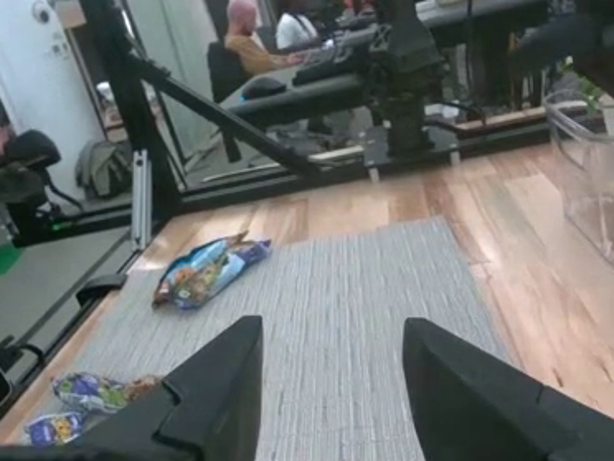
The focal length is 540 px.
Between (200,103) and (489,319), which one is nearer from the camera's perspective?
(489,319)

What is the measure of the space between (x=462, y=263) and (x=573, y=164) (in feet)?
0.470

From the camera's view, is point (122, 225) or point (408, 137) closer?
point (408, 137)

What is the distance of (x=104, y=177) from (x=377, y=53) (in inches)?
141.84

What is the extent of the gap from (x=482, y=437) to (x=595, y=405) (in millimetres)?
270

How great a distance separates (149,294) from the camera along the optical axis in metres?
0.557

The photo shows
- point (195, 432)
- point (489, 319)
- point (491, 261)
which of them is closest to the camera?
point (195, 432)

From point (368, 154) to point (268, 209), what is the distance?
16.0cm

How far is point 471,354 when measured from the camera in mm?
87

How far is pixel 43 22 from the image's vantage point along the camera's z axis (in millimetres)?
3705

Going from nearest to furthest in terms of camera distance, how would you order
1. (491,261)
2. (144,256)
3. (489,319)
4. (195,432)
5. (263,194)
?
(195,432) → (489,319) → (491,261) → (144,256) → (263,194)

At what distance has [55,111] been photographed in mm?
3756

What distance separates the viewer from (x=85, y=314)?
569mm

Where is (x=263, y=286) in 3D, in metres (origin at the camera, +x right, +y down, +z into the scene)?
(-0.043, 0.054, 0.515)

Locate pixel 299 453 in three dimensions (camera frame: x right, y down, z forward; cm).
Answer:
(-0.5, 13.0, 30.8)

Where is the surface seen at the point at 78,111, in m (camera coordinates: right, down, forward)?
(-1.707, -0.886, 3.938)

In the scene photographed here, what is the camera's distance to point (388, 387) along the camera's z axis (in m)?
0.345

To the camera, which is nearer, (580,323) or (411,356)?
(411,356)

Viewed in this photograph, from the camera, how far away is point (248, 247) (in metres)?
0.562

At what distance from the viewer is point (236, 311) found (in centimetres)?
48.1

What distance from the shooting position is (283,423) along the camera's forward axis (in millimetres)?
334

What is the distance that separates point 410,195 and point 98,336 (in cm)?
38.0

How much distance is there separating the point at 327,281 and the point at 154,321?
0.168m
